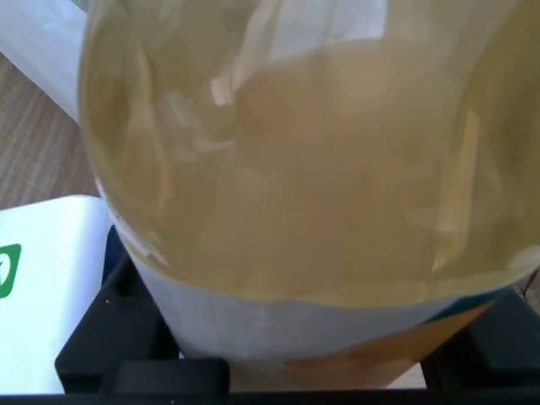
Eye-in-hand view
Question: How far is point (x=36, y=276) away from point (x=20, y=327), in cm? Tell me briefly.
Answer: Going straight from point (x=36, y=276) to point (x=20, y=327) covers 1.6 centimeters.

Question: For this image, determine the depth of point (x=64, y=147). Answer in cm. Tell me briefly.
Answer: Point (x=64, y=147) has a depth from the camera of 18.6 centimeters.

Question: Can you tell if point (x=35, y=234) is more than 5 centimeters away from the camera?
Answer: yes

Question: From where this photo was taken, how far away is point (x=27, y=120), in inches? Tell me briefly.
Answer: Measured from the camera, point (x=27, y=120) is 6.6 inches away.

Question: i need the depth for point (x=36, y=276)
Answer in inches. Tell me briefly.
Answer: Along the camera's viewing axis, point (x=36, y=276) is 4.4 inches out.

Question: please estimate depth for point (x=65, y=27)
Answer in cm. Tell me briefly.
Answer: The depth of point (x=65, y=27) is 11.7 centimeters.

